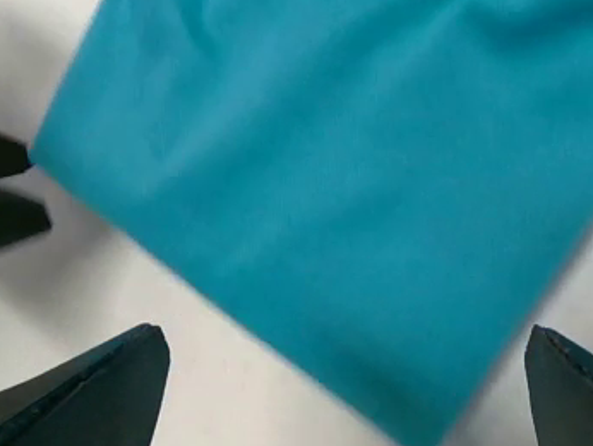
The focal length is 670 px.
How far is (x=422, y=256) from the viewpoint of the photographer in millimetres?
231

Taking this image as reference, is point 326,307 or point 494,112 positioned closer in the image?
point 494,112

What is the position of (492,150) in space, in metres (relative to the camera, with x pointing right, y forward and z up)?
(0.065, 0.217, 0.024)

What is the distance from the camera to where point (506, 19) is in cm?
21.4

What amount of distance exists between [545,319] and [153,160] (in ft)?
0.575

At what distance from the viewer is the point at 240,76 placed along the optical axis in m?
0.273

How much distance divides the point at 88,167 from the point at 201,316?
0.089 meters

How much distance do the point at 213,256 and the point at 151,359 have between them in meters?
0.138

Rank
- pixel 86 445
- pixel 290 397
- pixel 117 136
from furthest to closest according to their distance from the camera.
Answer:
pixel 117 136 → pixel 290 397 → pixel 86 445

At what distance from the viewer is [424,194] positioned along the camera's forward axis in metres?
0.231

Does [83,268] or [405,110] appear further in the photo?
[83,268]

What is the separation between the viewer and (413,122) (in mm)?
232

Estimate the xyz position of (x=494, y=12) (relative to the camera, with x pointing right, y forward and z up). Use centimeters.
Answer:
(6.4, 21.6, 6.8)

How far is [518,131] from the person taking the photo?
21.3 cm

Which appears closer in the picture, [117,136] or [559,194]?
[559,194]

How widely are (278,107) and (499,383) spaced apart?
0.132 m

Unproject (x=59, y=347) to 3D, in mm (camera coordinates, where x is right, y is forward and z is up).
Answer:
(-116, 340, -61)

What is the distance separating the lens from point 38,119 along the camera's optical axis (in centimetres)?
34.8

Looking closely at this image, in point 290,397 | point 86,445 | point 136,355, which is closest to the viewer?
point 86,445

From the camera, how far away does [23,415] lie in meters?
0.095

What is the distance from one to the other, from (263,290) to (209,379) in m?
0.050

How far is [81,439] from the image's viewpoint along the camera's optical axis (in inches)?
4.29

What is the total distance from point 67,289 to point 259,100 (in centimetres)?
14.2
